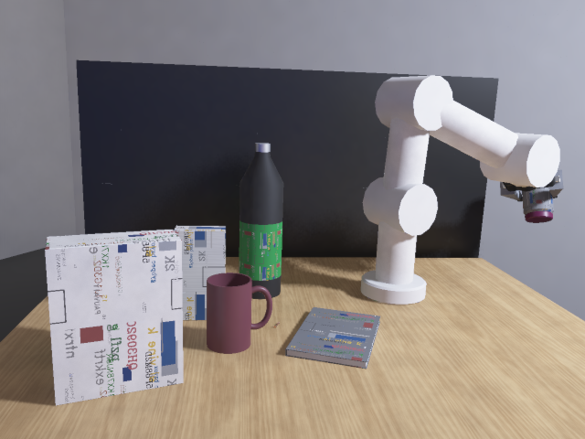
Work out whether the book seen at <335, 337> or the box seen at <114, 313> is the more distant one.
book

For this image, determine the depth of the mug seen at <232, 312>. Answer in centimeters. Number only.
79.9

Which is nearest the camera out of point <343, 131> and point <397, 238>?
point <397, 238>

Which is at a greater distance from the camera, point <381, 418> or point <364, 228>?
point <364, 228>

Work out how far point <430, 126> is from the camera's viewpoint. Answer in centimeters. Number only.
99.0

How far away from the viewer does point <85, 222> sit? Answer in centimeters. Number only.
131.9

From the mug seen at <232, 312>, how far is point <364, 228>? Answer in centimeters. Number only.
67.7

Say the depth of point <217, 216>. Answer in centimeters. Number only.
135.1

